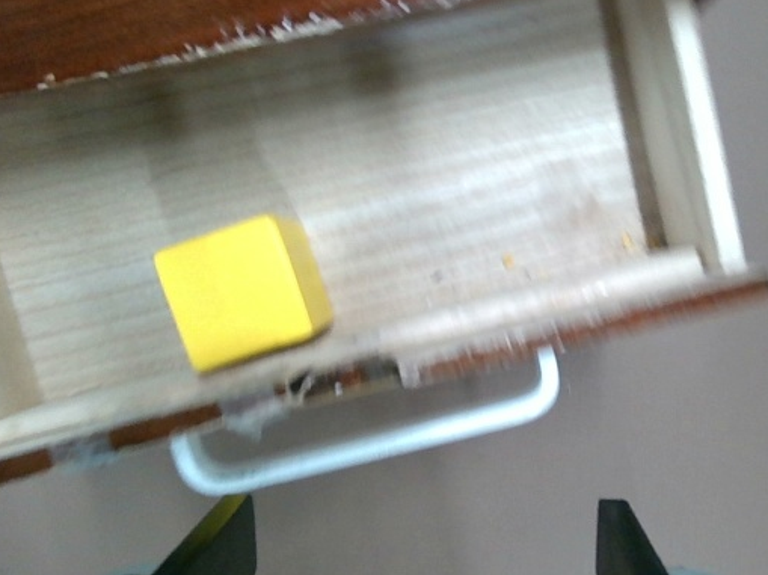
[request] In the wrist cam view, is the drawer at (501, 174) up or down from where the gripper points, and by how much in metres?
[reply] 0.106 m up
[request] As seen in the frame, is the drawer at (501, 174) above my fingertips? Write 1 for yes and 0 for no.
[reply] 1
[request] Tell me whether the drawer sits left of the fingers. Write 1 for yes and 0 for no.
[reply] 0
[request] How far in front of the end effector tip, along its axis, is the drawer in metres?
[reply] roughly 0.131 m
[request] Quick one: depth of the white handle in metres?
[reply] roughly 0.291 m
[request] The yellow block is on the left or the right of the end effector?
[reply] left
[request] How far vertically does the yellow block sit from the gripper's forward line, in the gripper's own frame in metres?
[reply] 0.057 m up
